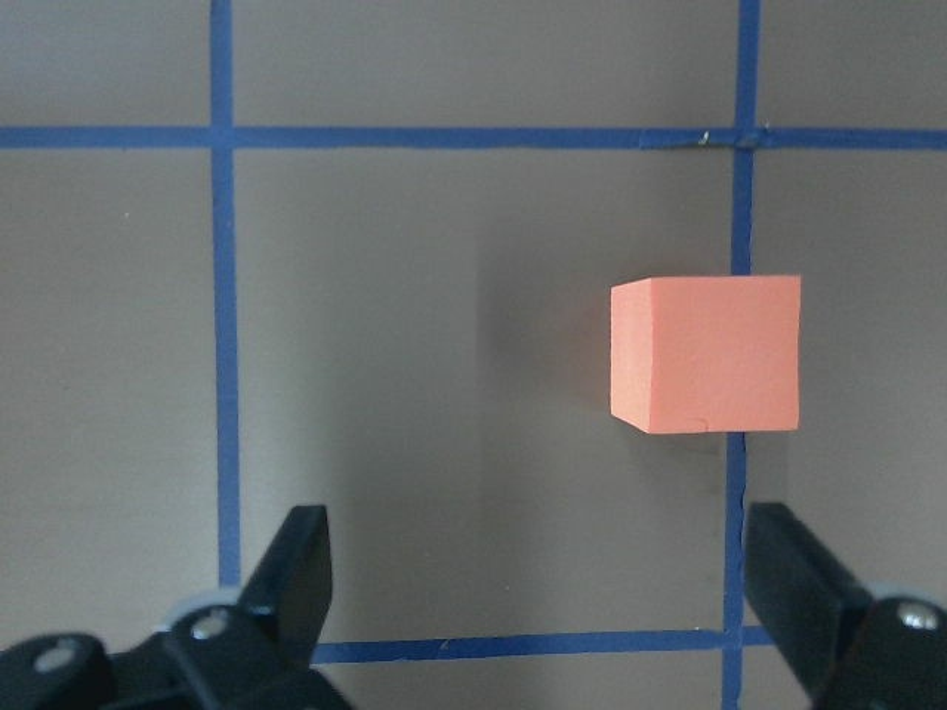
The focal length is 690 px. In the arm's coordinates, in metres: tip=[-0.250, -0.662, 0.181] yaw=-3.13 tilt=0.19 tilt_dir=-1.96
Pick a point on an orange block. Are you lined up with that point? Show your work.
Orange block: at (705, 346)
Spot straight below the gripper: (493, 423)
Offset right in the picture ≈ 0.079 m
Offset up in the picture ≈ 0.036 m
Picture right, in the arm's axes = (cos(yaw), sin(yaw)) = (cos(-3.13), sin(-3.13)) = (-1.000, -0.012)
Picture up, in the arm's axes = (-sin(yaw), cos(yaw)) = (0.012, -1.000)
Move = offset right · picture right + offset up · picture up = 0.079 · (-1.000, -0.012) + 0.036 · (0.012, -1.000) = (-0.079, -0.037) m
Goal = tip + move = (-0.250, -0.662) + (-0.079, -0.037) = (-0.329, -0.699) m
Length of the move = √((-0.079)² + (-0.037)²) = 0.087 m
Lined up (within 0.02 m)? 0.087 ≥ 0.02, so no
